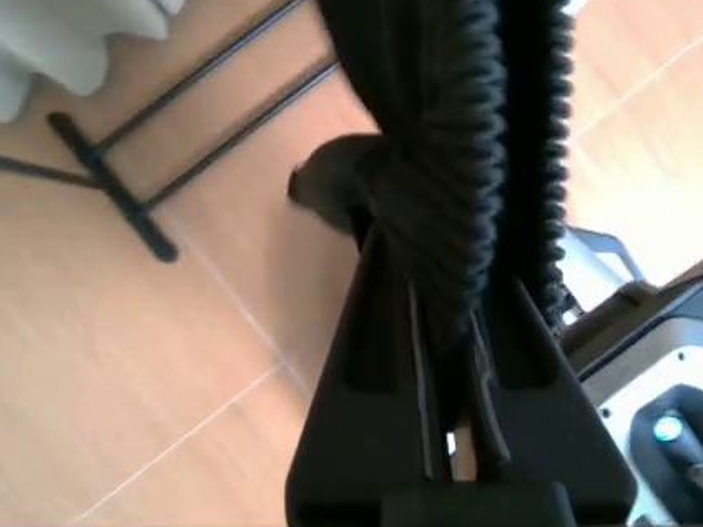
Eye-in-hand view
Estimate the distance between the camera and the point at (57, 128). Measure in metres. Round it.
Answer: 1.3
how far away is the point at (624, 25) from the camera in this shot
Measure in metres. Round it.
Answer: 1.2
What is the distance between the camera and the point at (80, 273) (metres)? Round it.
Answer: 1.3
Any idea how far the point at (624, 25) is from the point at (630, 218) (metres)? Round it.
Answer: 0.5
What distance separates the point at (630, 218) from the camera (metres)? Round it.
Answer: 1.2
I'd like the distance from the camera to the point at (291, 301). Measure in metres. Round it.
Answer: 1.2
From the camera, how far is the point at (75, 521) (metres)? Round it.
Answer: 1.3
